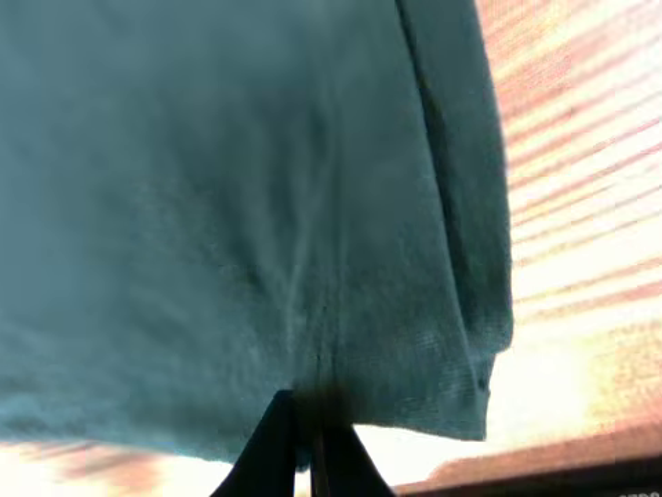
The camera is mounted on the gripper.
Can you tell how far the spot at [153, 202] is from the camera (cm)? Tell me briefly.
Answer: Roughly 19.0 cm from the viewpoint.
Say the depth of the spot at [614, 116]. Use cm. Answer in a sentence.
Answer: Its depth is about 13.6 cm.
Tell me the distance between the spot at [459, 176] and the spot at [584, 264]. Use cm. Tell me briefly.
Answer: Estimated: 5.7 cm.
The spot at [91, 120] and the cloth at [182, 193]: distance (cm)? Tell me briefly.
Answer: Just about 4.6 cm.
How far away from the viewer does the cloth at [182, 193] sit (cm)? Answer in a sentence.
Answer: Its depth is about 18.4 cm.
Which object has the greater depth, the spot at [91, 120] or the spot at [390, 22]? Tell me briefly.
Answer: Farther: the spot at [91, 120]
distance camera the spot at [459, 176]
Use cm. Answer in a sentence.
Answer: The camera is 15.2 cm from the spot at [459, 176].
